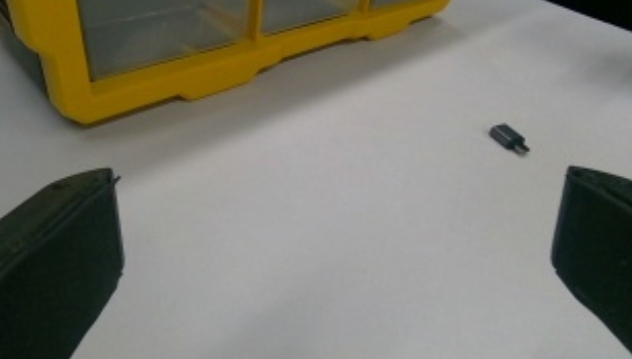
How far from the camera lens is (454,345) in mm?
188

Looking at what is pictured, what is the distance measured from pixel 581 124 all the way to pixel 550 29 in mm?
203

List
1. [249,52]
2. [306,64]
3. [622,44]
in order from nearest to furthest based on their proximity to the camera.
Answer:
[249,52] < [306,64] < [622,44]

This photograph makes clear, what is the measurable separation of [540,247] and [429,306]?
0.081 m

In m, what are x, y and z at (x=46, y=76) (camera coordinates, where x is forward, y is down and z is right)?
(0.214, -0.052, -0.136)

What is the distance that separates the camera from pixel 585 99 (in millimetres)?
381

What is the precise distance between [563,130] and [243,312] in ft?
0.909

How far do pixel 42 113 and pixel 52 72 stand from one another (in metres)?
0.051

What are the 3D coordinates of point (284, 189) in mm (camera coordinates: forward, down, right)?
(238, 5, -17)

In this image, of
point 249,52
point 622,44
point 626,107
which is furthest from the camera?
point 622,44

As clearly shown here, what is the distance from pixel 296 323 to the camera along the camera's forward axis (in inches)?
7.16

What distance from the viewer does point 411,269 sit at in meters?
0.214

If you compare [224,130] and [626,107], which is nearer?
[224,130]

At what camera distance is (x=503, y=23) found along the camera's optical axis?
49.0 centimetres

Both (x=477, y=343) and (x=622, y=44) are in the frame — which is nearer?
(x=477, y=343)

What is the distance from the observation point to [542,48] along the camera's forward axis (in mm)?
452

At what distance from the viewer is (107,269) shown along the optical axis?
85 millimetres

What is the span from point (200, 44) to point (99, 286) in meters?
0.225

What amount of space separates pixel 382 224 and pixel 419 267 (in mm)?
29

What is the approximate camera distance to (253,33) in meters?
0.299

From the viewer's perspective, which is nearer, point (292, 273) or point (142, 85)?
point (292, 273)

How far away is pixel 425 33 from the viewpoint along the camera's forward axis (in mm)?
432

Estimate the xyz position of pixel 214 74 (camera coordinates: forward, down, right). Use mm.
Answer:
(281, -68, -66)
